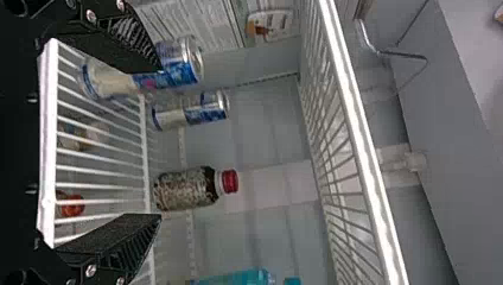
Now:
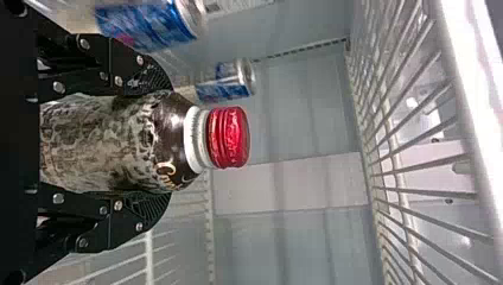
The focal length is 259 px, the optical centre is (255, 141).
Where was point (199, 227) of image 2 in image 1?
[183, 228]
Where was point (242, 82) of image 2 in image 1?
[221, 108]
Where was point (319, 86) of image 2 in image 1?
[278, 108]
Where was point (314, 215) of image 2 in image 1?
[278, 211]
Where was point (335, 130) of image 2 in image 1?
[291, 142]
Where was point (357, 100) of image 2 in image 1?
[307, 119]
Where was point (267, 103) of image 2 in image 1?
[236, 122]
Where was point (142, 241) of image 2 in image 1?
hidden
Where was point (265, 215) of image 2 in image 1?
[238, 214]
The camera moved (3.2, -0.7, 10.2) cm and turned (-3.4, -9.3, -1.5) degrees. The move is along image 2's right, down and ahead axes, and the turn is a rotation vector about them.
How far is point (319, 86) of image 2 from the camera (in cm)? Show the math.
Same point in image 1: (278, 108)
Lens distortion: small
Corrected for the turn = (278, 108) rotated by (3.4, 9.3, 1.5) degrees = (323, 92)
Disparity in y = 92 - 86 = 6 px, too small to triangulate
Depth by eye: about 46.2 cm
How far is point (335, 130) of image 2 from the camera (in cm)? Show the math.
Same point in image 1: (291, 142)
Lens distortion: small
Corrected for the turn = (291, 142) rotated by (3.4, 9.3, 1.5) degrees = (335, 128)
Disparity in y = 128 - 130 = -2 px, too small to triangulate
Depth by eye: about 44.5 cm
